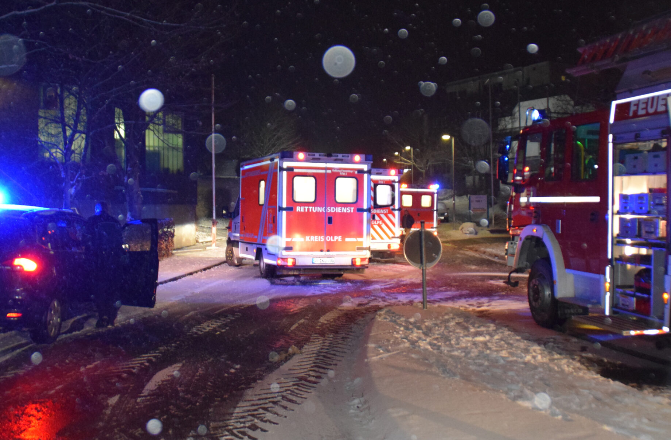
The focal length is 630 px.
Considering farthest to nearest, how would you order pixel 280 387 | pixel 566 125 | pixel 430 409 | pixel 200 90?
pixel 200 90 → pixel 566 125 → pixel 280 387 → pixel 430 409

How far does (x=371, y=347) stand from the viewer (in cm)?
767

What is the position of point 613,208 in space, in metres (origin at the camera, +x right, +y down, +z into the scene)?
(3.72, -0.15, 8.42)

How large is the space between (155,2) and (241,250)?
23.4 ft

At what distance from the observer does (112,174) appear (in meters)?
30.0

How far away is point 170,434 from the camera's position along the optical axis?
5.23m

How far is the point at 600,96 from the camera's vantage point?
2518 centimetres

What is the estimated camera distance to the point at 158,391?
6.44 metres

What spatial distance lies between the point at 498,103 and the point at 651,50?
204ft

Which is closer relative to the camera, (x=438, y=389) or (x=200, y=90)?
(x=438, y=389)

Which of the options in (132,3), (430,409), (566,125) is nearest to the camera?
(430,409)

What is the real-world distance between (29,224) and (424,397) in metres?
5.78

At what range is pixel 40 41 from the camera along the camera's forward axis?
47.9 ft

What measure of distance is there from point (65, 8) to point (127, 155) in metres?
12.3

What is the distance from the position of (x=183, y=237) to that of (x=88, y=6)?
16114mm

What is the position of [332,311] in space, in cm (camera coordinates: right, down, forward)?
(-5, 168, 1163)

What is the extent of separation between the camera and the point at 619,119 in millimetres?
8309

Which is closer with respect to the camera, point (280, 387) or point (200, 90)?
point (280, 387)

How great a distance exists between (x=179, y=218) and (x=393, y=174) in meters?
14.4

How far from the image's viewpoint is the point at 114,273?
33.5 ft

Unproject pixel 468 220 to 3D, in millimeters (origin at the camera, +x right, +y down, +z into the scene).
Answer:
(11155, 3, 52859)

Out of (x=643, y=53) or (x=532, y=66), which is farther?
(x=532, y=66)

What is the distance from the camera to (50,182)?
25.5m
